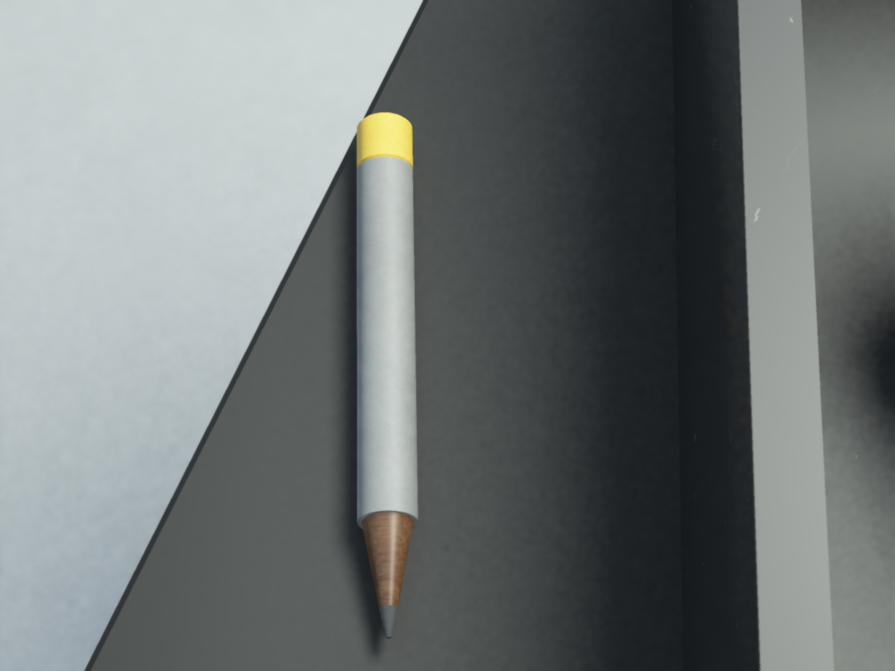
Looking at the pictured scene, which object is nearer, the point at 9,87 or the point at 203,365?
the point at 203,365

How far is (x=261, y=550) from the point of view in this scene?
0.56 m

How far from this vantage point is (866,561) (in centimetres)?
55.5

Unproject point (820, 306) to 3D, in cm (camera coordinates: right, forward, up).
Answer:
(9.9, 58.8, 0.8)

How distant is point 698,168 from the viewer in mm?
553

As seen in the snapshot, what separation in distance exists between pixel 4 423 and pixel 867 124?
852 millimetres

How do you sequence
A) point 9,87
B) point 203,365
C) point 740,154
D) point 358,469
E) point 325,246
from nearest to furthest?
point 740,154 < point 358,469 < point 325,246 < point 203,365 < point 9,87

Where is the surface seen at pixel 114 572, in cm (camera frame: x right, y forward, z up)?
(-19.8, 132.2, -14.1)

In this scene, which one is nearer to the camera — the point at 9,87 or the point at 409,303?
the point at 409,303

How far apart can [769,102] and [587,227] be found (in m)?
0.13

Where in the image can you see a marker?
(386, 353)

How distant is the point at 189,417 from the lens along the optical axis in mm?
1370

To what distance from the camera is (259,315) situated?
4.603 ft

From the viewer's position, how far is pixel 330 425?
0.57 metres

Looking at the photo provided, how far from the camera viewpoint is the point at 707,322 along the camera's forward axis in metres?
0.52

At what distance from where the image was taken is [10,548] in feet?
4.36

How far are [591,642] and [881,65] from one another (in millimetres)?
190

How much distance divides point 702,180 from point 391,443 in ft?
0.33
